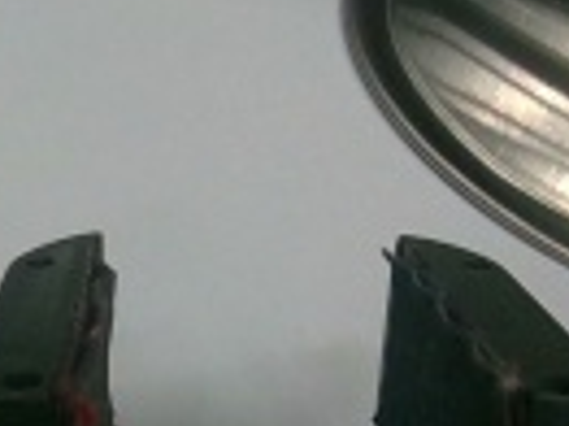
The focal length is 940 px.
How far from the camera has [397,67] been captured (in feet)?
0.632

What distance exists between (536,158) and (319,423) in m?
0.074

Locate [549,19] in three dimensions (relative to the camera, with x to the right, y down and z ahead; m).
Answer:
(0.055, -0.040, 0.211)

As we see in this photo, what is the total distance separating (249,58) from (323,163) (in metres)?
0.031

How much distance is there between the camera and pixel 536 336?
8.2 centimetres

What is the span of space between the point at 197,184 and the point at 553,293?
0.062 meters

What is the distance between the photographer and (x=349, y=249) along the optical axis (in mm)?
160

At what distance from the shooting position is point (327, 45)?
0.656ft

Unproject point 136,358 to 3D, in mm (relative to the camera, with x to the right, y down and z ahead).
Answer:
(-22, 21, 136)

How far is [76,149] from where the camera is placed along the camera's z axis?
0.163 metres

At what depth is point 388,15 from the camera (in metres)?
0.204

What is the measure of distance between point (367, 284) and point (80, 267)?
3.03 inches

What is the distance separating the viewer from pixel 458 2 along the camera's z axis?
21.2cm

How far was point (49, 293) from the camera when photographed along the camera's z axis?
8.2 centimetres

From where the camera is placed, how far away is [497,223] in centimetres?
17.2

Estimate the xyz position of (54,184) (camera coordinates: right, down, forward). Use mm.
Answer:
(-39, -5, 156)
